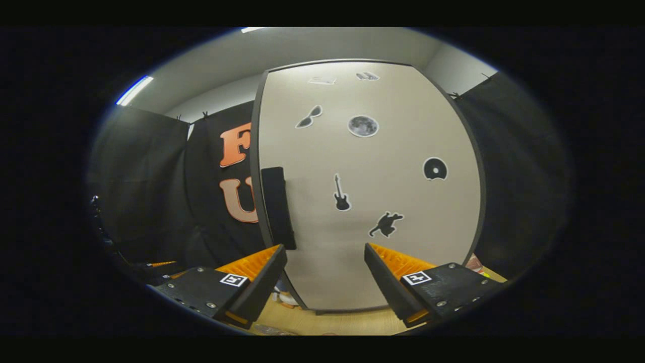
Input: What's the distance from my viewpoint to the spot at (369,197) in inches?
Output: 9.4 in.
Input: i need the depth for the spot at (340,138)
Give it in inches.
Output: 10.0 in.
Input: How far away does the spot at (346,160) sit from the point where this was shot in inches?
Output: 9.8 in.
Input: Estimate how far from the lens the spot at (286,221) is. Give it in inches.
Output: 9.3 in.
Input: Let me know the depth of the spot at (309,155). Give it in inches.
Output: 10.0 in.
Input: Any idea how far the spot at (309,155) is from the spot at (286,221) in inches?
Output: 4.9 in.
Input: Could you estimate how far the spot at (347,228) is from the camera in inches?
Output: 9.4 in.
Input: I want to know how far the spot at (334,78) is from the camera. Give it in inches.
Output: 10.7 in.
